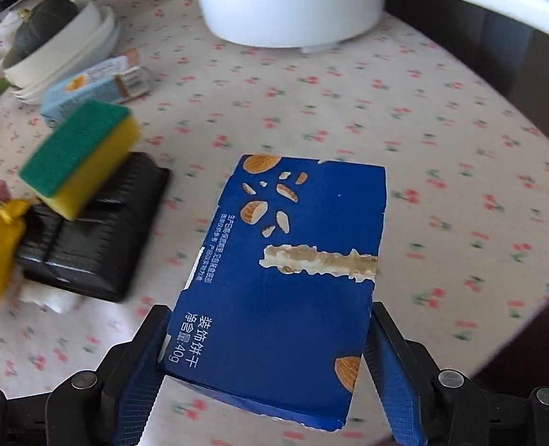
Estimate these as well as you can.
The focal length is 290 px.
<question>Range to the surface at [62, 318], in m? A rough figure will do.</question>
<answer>0.22 m</answer>
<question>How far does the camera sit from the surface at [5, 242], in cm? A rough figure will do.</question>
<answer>20 cm</answer>
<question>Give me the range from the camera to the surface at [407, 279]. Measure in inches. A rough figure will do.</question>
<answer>8 in</answer>
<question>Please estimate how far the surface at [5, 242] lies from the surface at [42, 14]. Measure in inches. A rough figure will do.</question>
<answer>12 in</answer>
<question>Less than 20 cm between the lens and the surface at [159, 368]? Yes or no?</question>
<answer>yes</answer>
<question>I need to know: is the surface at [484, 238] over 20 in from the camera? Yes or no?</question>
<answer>no</answer>
